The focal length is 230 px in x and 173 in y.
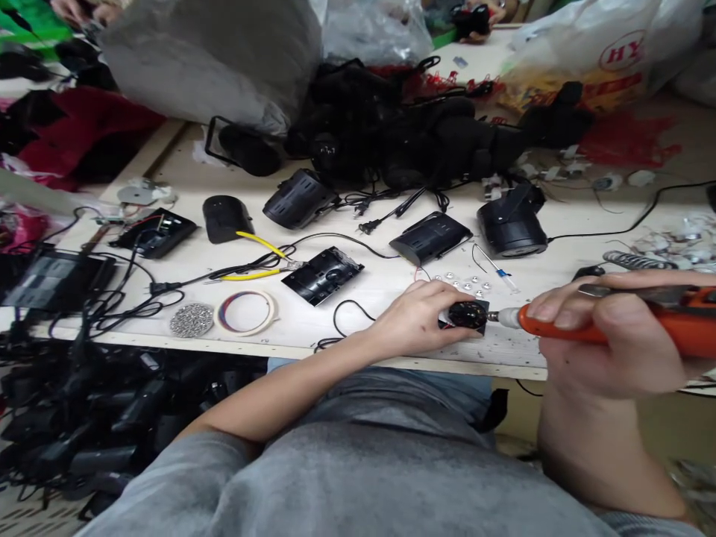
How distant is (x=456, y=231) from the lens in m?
0.373

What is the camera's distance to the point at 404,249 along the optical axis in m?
0.368

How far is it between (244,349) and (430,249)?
0.337m

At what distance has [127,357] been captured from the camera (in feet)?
2.360

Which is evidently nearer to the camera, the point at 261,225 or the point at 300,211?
the point at 300,211

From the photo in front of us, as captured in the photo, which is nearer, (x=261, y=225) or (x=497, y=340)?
(x=497, y=340)

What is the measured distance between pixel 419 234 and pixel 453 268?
96 millimetres

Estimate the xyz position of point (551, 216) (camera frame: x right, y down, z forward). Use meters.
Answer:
(0.348, -0.123, 0.409)

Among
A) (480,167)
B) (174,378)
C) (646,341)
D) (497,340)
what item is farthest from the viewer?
(174,378)

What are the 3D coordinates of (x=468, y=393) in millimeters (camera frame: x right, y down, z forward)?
(196, 292, 401)

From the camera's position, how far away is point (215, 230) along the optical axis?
39.0cm

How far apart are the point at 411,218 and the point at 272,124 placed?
0.355m

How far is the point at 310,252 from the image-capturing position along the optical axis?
1.324 feet

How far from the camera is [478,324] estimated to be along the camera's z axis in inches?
10.94

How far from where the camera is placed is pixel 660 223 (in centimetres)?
38.6

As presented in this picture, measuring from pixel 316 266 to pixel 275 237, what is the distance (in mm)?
114

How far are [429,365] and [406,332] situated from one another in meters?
0.125

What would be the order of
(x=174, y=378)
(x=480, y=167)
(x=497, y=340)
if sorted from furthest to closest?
(x=174, y=378) > (x=480, y=167) > (x=497, y=340)

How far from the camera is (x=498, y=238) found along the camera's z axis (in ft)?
1.110

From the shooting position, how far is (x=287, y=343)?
1.140ft

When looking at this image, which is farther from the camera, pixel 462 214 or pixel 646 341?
pixel 462 214

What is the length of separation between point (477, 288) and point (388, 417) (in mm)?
258

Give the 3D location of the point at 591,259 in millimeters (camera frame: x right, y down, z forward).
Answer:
(384, -19, 372)
